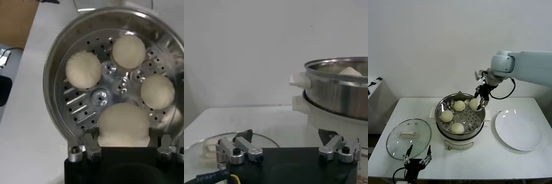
Question: Could you estimate how far the steamer near (52, 59) is from the camera? I need it in centimetres. Answer in JSON.
Answer: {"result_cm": 30.9}

Question: distance the spot at (77, 74) and the steamer near (52, 59)
I need it in centimetres. Answer in JSON.
Answer: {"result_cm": 5.3}

Question: How far away from the viewer does the spot at (7, 170) sit? I need it in centimetres. Answer in JSON.
Answer: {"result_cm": 46.7}

Question: Please determine whether the spot at (140, 85) is closer to the camera than the spot at (106, 163). Answer in JSON.
Answer: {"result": false}

